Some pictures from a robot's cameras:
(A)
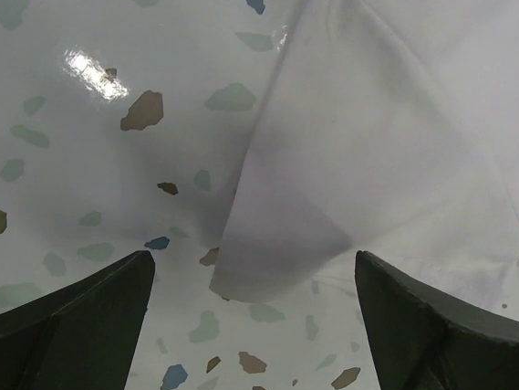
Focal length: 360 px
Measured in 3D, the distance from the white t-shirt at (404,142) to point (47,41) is 15.1 cm.
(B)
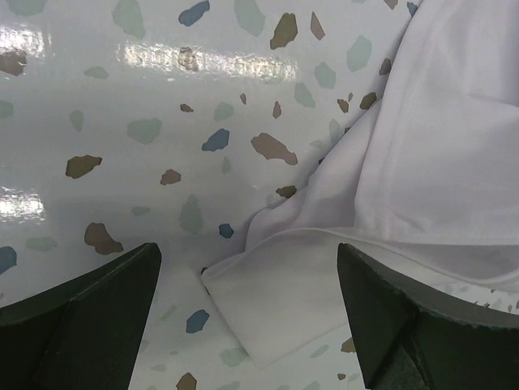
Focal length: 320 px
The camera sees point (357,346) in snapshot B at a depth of 11.9 cm.
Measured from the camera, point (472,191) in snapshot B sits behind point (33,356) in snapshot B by 14.6 cm.
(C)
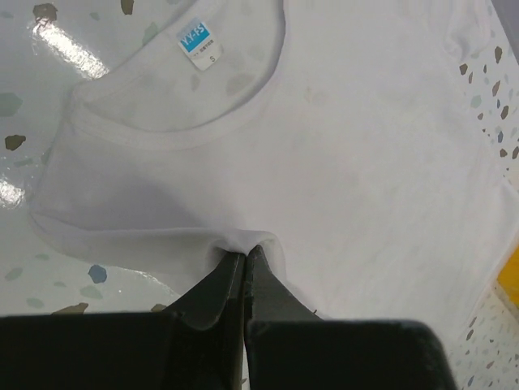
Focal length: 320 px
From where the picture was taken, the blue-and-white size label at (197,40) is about 23.6 cm away.
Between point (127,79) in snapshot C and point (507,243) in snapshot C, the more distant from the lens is point (507,243) in snapshot C.
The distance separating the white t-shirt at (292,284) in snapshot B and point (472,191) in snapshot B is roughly 13.8 cm.
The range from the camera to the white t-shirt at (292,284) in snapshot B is 19.0 cm.
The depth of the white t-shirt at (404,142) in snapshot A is 16.3 cm.
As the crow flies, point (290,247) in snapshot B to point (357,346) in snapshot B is 6.8 cm.
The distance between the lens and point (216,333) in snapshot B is 19.0 cm.
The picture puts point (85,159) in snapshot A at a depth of 14.9 cm.
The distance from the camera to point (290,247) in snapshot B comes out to 17.7 cm.
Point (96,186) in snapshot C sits 22.8 cm from the camera.
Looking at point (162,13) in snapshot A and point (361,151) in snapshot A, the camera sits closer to point (162,13) in snapshot A.
